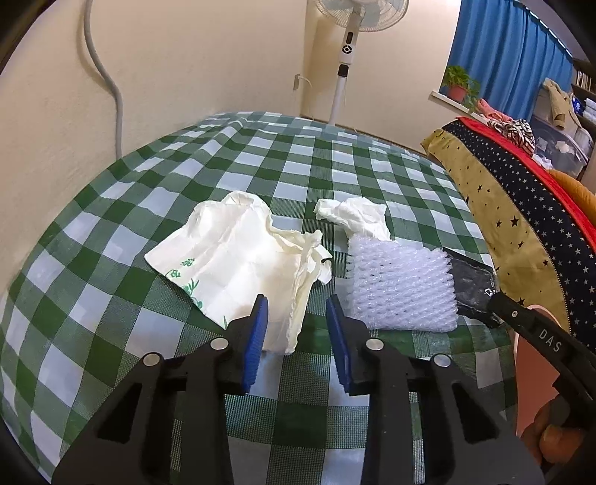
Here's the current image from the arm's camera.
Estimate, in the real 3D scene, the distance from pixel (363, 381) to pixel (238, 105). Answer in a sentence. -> From pixel (363, 381) to pixel (238, 105) it is 61.7 cm.
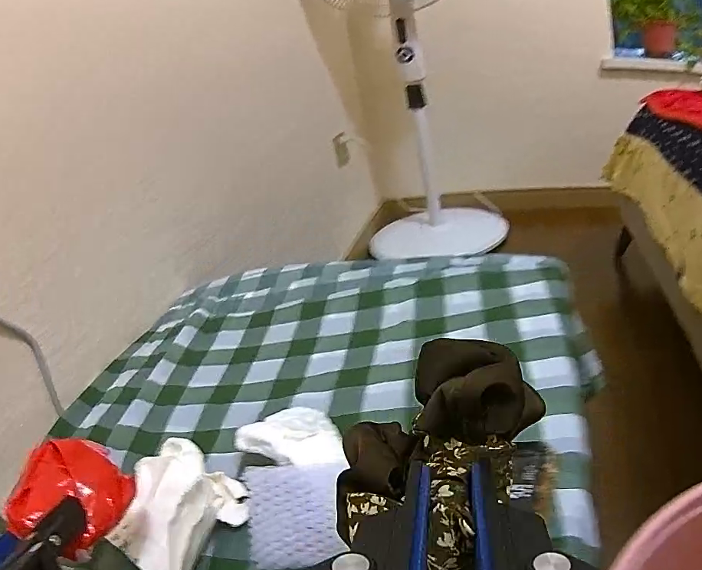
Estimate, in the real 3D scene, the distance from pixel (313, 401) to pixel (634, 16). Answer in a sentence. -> From pixel (313, 401) to pixel (634, 16) it is 163.4 cm.
